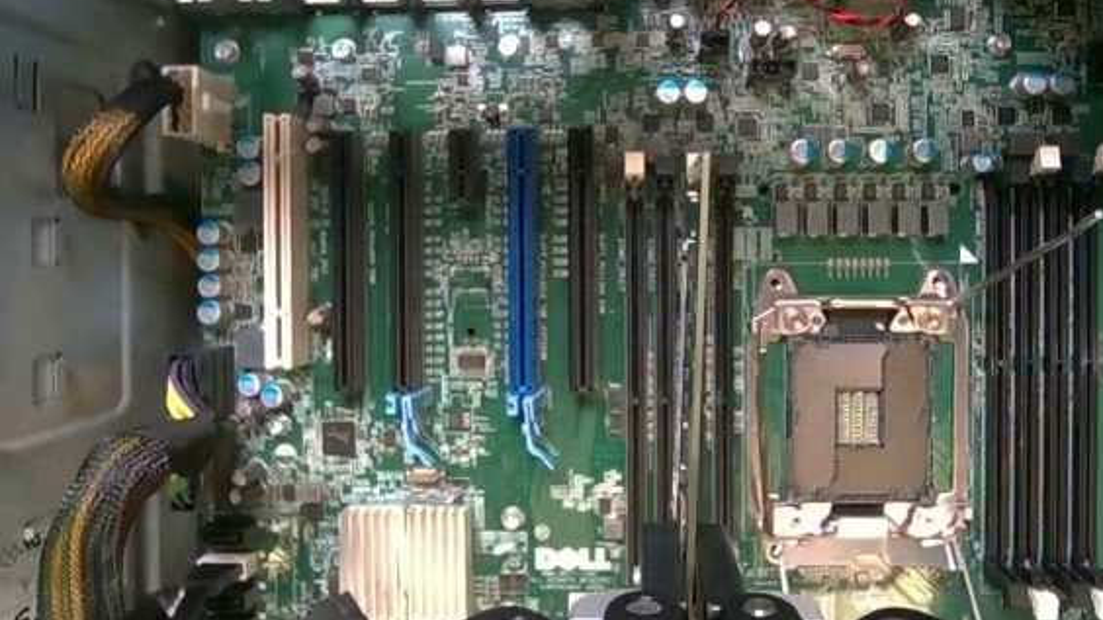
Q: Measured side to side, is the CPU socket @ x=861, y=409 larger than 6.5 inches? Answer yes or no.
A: no
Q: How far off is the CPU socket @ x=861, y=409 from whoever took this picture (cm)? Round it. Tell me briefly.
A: In camera coordinates, the CPU socket @ x=861, y=409 has a depth of 27 centimetres.
